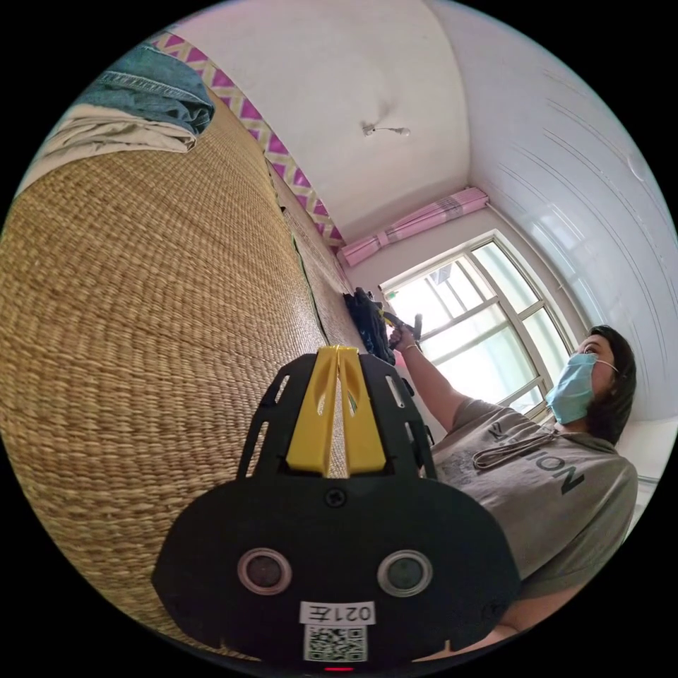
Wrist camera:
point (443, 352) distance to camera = 2.283 m
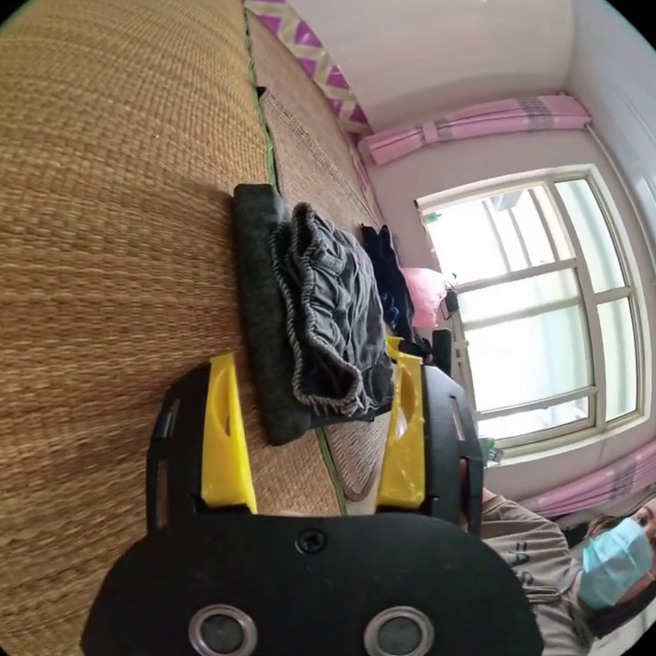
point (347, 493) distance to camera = 0.320 m
